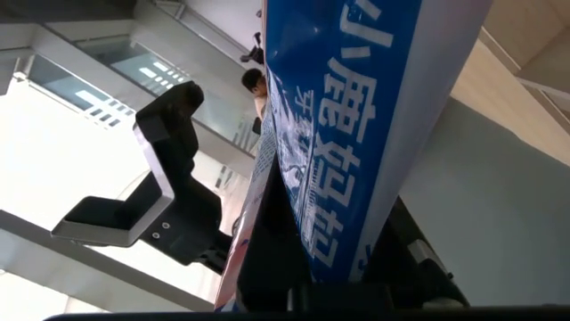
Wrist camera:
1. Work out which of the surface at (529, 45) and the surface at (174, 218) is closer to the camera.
the surface at (174, 218)
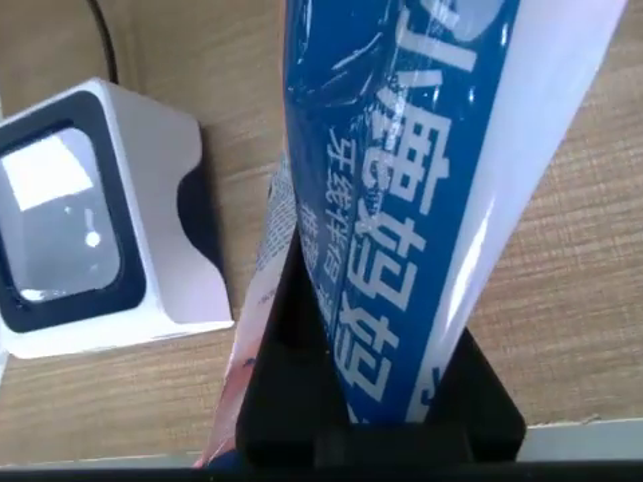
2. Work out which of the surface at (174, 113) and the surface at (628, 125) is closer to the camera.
the surface at (628, 125)
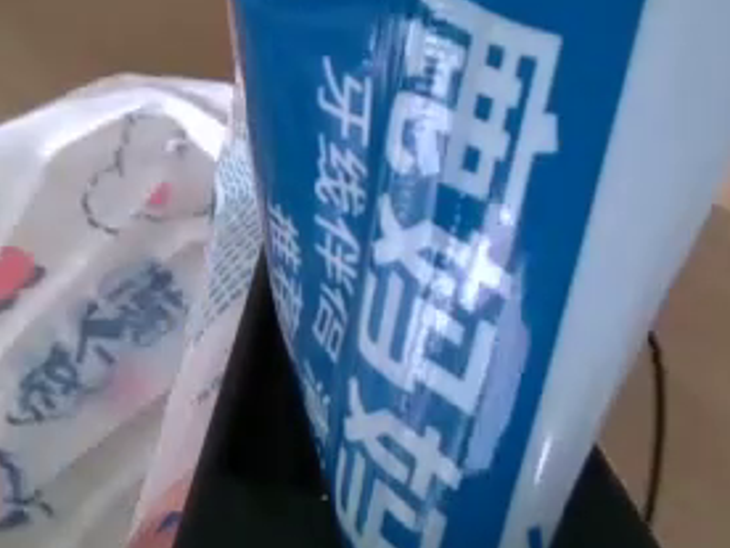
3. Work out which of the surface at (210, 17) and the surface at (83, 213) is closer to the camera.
the surface at (83, 213)
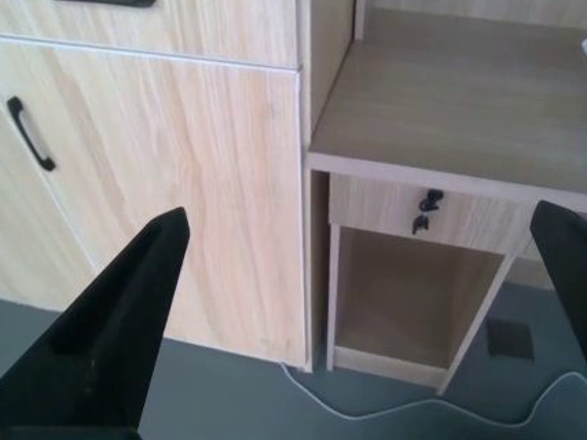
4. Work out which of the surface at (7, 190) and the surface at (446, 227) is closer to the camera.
the surface at (446, 227)
